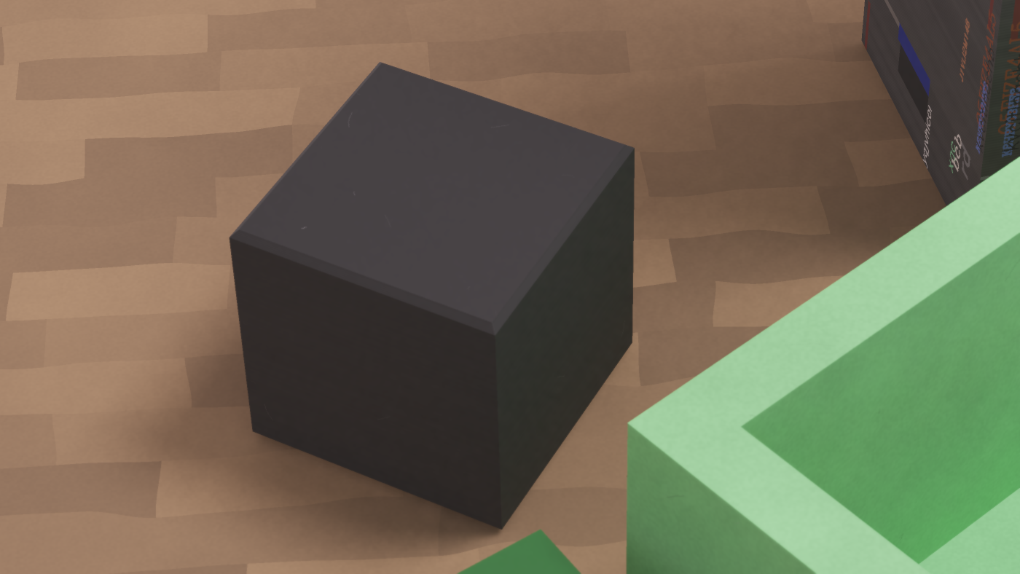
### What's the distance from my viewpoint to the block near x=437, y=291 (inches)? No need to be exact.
20

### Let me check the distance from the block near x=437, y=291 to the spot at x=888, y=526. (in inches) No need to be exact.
3

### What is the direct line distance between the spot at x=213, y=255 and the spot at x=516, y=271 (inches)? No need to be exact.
4

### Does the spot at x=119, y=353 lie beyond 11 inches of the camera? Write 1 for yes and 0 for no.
1

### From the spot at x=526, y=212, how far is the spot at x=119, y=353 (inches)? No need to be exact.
4

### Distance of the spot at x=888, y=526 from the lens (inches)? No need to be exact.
20

